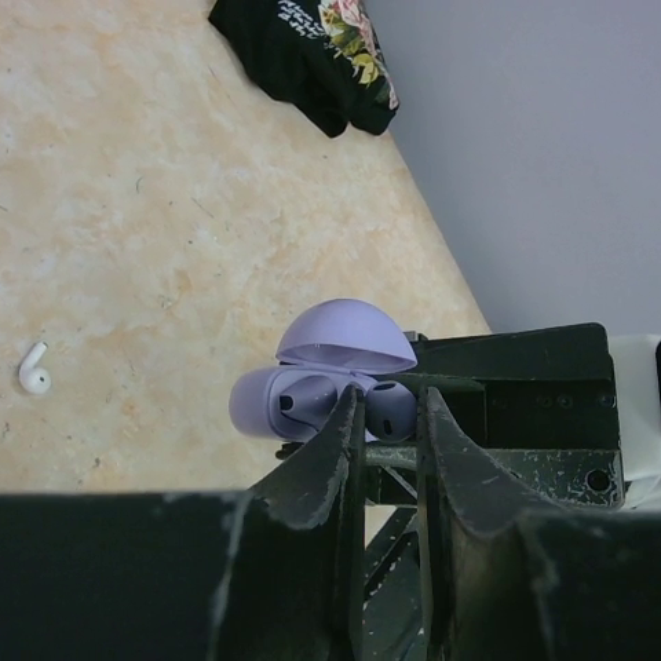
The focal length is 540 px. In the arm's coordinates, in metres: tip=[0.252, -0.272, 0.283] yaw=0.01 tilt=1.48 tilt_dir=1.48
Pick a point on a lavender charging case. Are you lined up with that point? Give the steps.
Lavender charging case: pixel (343, 340)
Spot straight below the gripper: (394, 400)
Gap right in the picture ≈ -0.020 m
Gap up in the picture ≈ 0.011 m
Picture right, in the arm's axes = (cos(yaw), sin(yaw)) = (cos(0.01), sin(0.01)) = (1.000, 0.010)
Picture up, in the arm's axes = (-sin(yaw), cos(yaw)) = (-0.010, 1.000)
Move = gap right × picture right + gap up × picture up = -0.020 × (1.000, 0.010) + 0.011 × (-0.010, 1.000) = (-0.020, 0.011) m
Target = tip + move = (0.252, -0.272) + (-0.020, 0.011) = (0.232, -0.261) m
Length of the move = √((-0.020)² + 0.011²) = 0.023 m
Lined up (within 0.02 m)? 0.023 ≥ 0.02, so no
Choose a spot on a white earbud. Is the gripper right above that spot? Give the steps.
White earbud: pixel (33, 378)
Spot straight below the gripper: (394, 400)
Gap right in the picture ≈ -0.050 m
Gap up in the picture ≈ 0.081 m
Picture right, in the arm's axes = (cos(yaw), sin(yaw)) = (cos(0.01), sin(0.01)) = (1.000, 0.010)
Picture up, in the arm's axes = (-sin(yaw), cos(yaw)) = (-0.010, 1.000)
Move = gap right × picture right + gap up × picture up = -0.050 × (1.000, 0.010) + 0.081 × (-0.010, 1.000) = (-0.051, 0.081) m
Target = tip + move = (0.252, -0.272) + (-0.051, 0.081) = (0.201, -0.191) m
Length of the move = √((-0.051)² + 0.081²) = 0.096 m
Lined up (within 0.02 m)? 0.096 ≥ 0.02, so no
